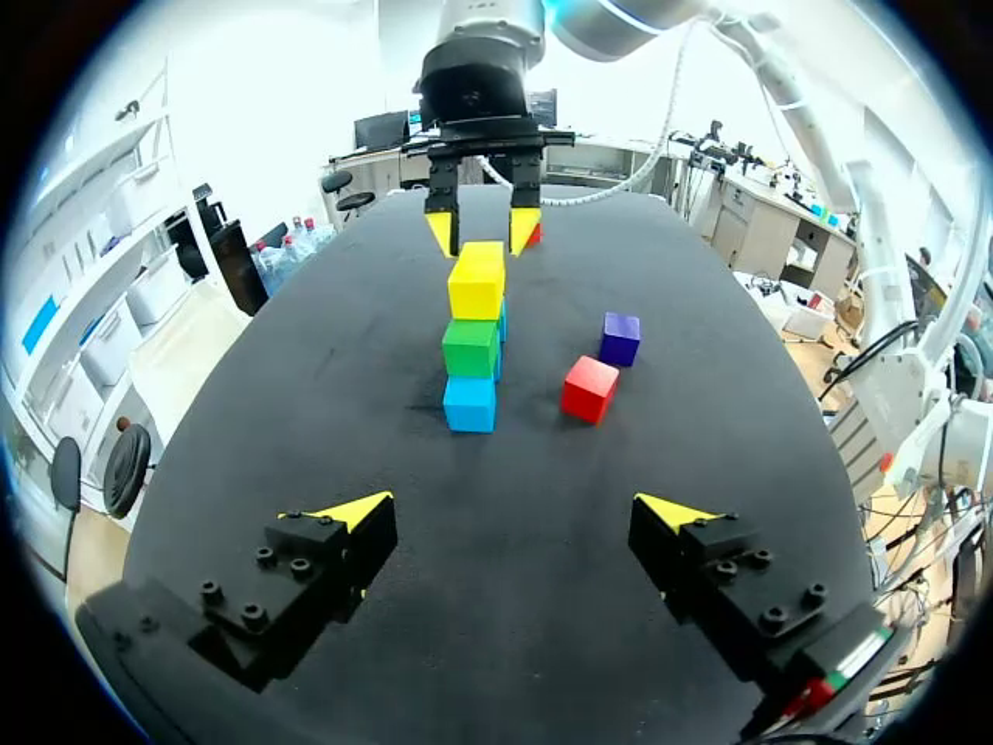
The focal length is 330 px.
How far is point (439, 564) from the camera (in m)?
0.160
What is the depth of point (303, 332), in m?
0.307
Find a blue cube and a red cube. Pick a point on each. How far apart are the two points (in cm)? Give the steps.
Blue cube: pixel (470, 396), depth ~ 20.6 cm
Red cube: pixel (591, 381), depth ~ 21.4 cm
Difference across the image ~ 8.0 cm
Depth difference = 21.4 - 20.6 = 0.8 cm
Distance = sqrt(difference across the image**2 + depth difference**2) = sqrt(8.0**2 + 0.8**2) = 8.0 cm
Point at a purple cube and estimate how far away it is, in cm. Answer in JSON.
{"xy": [622, 329], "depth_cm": 25.0}
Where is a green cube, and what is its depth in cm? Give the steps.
Pixel: (470, 345)
Edges: (470, 320), (470, 376)
Size in pixels = 376 - 320 = 56 px
Real size ~ 3.6 cm
Distance = focal length * real size / size in pixels = 330 * 3.6 / 56 = 21.2 cm
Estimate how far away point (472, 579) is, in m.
0.154
